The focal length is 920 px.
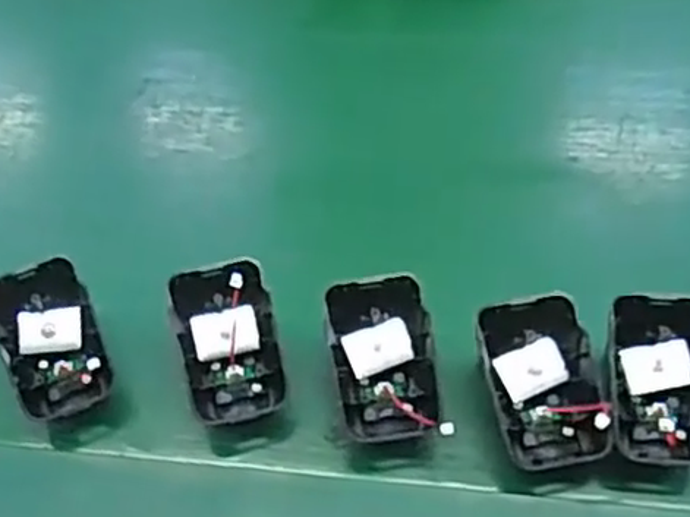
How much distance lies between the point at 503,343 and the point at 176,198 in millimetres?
239

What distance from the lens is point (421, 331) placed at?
399 mm

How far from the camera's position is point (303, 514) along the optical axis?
36.9 centimetres

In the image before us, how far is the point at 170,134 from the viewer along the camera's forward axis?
552mm

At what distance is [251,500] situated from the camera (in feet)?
1.22

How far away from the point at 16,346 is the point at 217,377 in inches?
3.63

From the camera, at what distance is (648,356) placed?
0.40m

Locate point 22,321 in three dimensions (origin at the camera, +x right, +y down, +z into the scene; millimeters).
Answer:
(-146, 29, 407)

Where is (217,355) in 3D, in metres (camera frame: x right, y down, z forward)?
(-0.057, 0.043, 0.406)

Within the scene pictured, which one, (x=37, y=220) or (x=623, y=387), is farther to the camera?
(x=37, y=220)

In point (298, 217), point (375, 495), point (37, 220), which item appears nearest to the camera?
point (375, 495)

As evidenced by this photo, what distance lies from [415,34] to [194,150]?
6.81 inches

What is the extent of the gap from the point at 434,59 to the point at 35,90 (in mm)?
256

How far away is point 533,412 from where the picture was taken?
390 millimetres

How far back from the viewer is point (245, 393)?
40.1 cm

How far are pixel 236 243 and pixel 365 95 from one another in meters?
0.13

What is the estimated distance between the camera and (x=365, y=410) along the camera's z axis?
1.294 ft

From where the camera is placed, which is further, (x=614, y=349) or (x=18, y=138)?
(x=18, y=138)

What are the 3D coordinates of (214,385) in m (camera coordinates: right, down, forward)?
(-0.057, 0.056, 0.399)

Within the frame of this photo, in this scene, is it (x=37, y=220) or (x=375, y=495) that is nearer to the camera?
(x=375, y=495)

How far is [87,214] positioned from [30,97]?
0.278 feet

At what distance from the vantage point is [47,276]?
0.41m

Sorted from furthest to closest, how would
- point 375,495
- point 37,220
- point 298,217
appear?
1. point 298,217
2. point 37,220
3. point 375,495
